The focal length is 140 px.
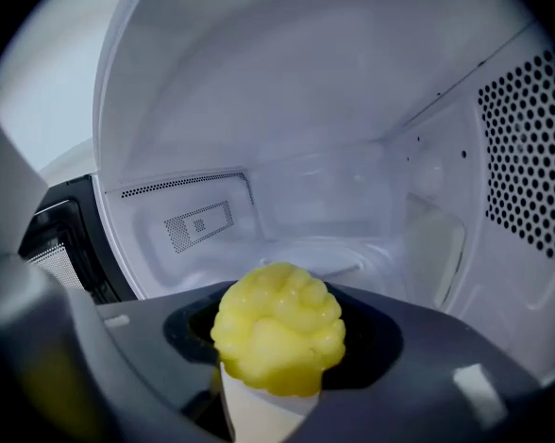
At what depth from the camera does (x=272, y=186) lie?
309 millimetres

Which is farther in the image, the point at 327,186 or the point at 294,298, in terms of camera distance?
the point at 327,186

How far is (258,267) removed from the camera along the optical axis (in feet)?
0.810

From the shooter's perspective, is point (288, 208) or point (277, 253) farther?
point (288, 208)

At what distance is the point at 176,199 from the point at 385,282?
308 millimetres

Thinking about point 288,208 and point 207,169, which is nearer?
point 207,169

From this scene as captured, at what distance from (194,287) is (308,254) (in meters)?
0.194

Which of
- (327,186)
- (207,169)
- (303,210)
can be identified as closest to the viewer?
(207,169)

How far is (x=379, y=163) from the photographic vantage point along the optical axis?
0.193 metres

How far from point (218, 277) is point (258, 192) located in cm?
20.1

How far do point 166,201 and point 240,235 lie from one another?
0.172m

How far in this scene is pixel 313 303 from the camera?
6.9 centimetres

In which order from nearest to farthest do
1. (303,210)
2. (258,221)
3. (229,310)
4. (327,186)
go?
1. (229,310)
2. (327,186)
3. (303,210)
4. (258,221)

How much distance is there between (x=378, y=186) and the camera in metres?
0.208

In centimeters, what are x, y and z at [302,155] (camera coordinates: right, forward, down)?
(4.6, 24.7, -12.4)

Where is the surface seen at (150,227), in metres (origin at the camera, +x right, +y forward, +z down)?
(-0.170, 0.156, 0.010)

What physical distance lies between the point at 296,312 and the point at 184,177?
22.4cm

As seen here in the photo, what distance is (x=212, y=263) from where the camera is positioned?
0.246 m

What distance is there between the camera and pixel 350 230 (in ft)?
0.842

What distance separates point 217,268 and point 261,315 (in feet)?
0.688

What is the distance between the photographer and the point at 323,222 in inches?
11.21

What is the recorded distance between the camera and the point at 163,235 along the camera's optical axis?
0.589 feet

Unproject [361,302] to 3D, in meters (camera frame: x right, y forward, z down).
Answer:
(0.043, 0.062, 0.043)
